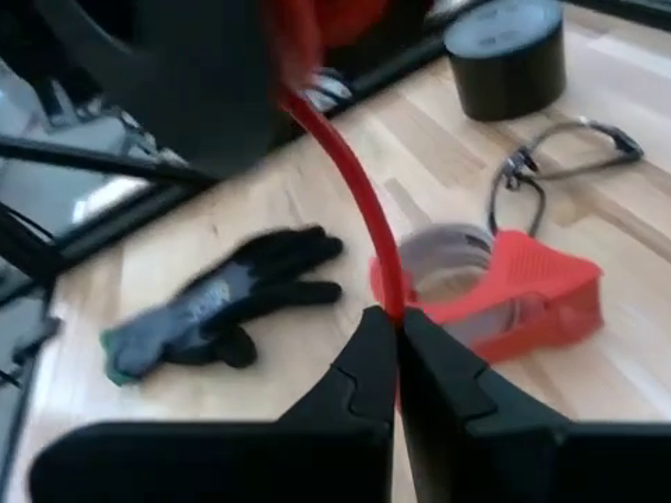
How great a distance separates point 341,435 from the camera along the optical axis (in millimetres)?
34

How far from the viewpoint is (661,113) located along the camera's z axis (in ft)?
1.177

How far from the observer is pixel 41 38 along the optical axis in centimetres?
12.6

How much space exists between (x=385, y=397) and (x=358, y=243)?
347 millimetres

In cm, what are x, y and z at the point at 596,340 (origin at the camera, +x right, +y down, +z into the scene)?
(15.9, 5.4, 26.8)

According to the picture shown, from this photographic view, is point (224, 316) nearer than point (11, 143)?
Yes

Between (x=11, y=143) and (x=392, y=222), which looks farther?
(x=11, y=143)

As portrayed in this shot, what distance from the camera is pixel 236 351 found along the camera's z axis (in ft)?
1.176

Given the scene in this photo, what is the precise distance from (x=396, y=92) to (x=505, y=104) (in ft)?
0.560

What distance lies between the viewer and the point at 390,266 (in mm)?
100

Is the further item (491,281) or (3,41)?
(491,281)

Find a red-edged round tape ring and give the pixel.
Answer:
(496, 285)

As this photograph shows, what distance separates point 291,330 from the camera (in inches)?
14.75

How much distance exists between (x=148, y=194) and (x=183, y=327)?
0.897 ft

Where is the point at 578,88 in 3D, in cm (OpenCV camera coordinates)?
(23.5, -15.7, 42.2)

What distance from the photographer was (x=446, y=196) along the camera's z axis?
15.79 inches

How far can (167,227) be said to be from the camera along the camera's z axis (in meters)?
0.566

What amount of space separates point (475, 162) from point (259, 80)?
381 millimetres
